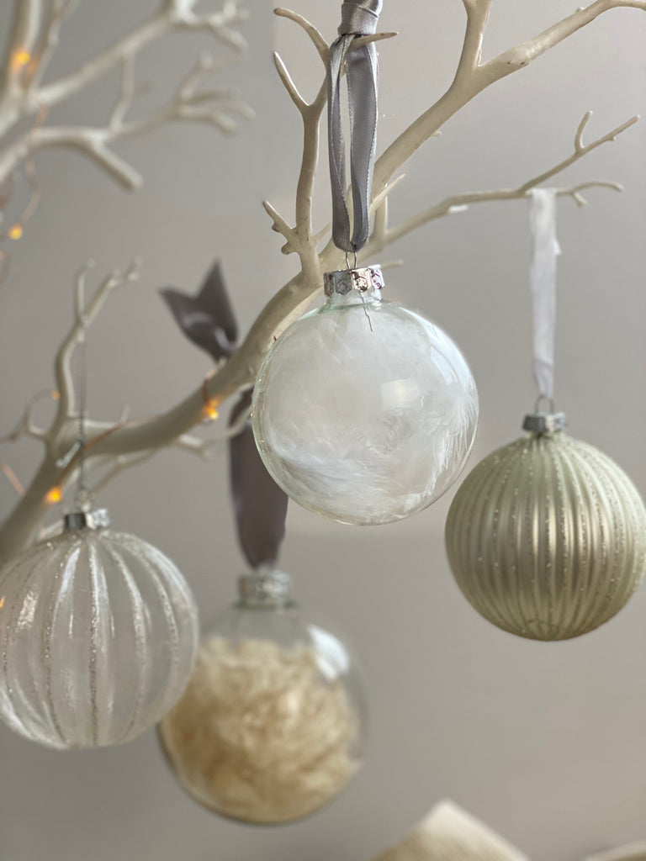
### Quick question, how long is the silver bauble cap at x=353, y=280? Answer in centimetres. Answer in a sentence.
That's around 2.0 cm.

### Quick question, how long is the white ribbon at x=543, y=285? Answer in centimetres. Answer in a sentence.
That's around 9.0 cm.

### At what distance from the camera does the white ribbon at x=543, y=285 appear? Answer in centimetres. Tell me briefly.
Estimated at 63.6 cm.

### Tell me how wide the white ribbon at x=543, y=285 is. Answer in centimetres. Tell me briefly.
roughly 1.0 cm

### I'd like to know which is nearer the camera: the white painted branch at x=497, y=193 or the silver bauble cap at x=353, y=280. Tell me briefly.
The silver bauble cap, by the look of it.

